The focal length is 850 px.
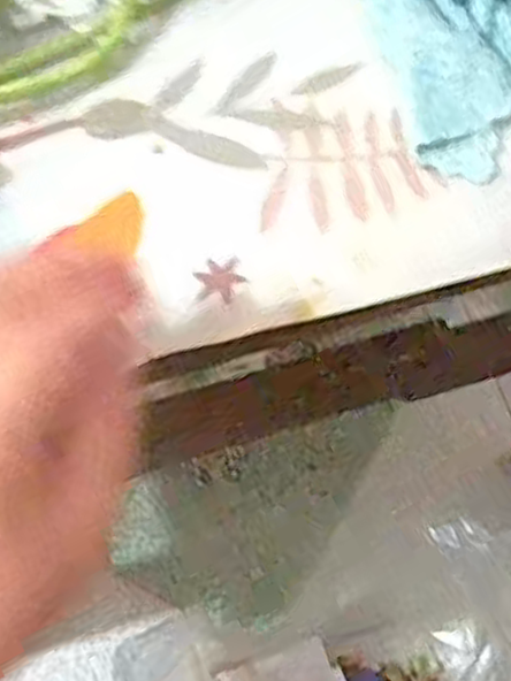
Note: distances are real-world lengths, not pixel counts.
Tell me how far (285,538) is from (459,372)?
0.339 m

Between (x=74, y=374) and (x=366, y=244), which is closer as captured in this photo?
(x=74, y=374)

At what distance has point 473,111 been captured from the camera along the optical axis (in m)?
0.356

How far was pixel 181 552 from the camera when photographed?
0.797 m

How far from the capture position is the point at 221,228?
346 mm

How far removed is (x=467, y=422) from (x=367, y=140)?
0.523m

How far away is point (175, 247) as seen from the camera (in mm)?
341

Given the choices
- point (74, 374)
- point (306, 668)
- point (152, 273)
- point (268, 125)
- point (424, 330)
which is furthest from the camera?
point (306, 668)

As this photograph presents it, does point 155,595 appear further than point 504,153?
Yes

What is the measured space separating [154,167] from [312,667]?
0.519 metres

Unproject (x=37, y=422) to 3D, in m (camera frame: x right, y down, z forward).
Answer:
(-0.057, 0.022, 0.235)

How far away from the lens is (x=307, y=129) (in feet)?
1.205

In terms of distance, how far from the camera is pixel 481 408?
0.832 meters

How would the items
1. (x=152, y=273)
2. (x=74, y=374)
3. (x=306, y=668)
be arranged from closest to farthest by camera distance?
(x=74, y=374), (x=152, y=273), (x=306, y=668)

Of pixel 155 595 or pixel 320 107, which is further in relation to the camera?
pixel 155 595

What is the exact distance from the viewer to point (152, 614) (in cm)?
78.7

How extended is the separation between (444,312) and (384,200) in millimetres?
169

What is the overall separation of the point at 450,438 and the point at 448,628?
7.06 inches

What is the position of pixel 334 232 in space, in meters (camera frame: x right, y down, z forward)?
(0.032, -0.044, 0.345)

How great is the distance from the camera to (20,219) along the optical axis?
1.161 feet

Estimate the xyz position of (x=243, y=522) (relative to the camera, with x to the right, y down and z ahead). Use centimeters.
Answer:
(-1.0, 16.9, 80.0)

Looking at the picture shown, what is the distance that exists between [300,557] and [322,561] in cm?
2.0

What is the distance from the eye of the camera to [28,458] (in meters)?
0.232
